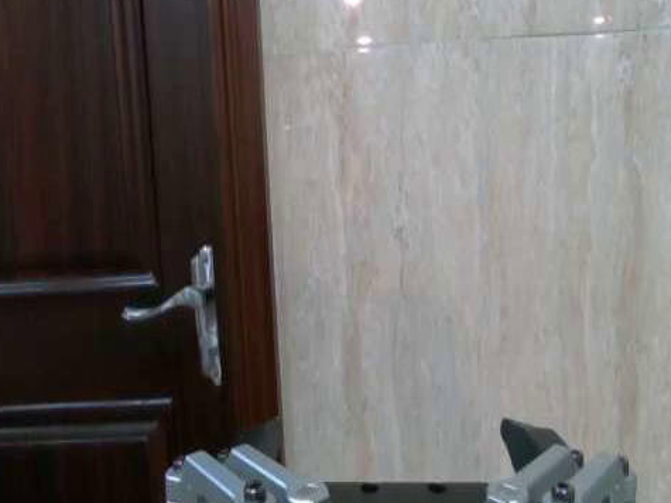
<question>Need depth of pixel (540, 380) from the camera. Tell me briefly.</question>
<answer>Estimated at 52.0cm.</answer>
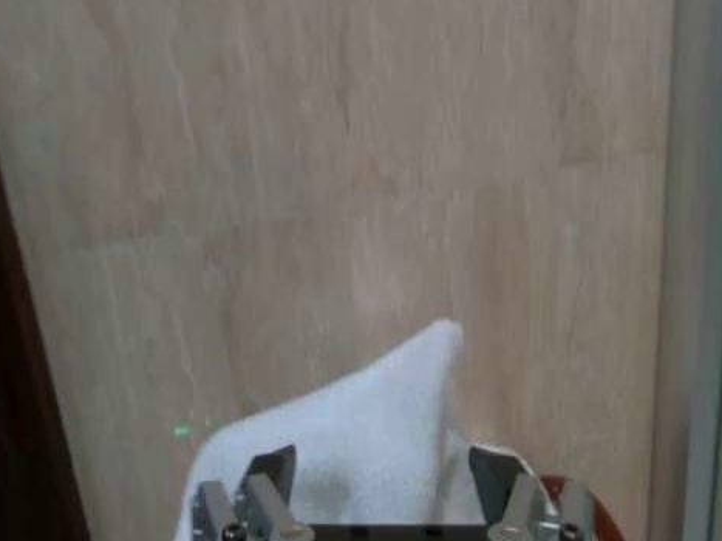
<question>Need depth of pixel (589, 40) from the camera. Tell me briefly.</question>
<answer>Estimated at 37.1cm.</answer>
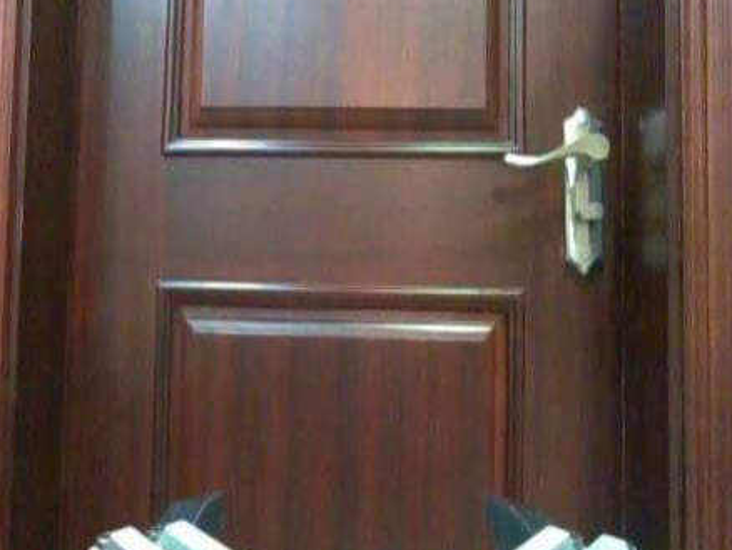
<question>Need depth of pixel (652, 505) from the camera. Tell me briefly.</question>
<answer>Estimated at 55.6cm.</answer>
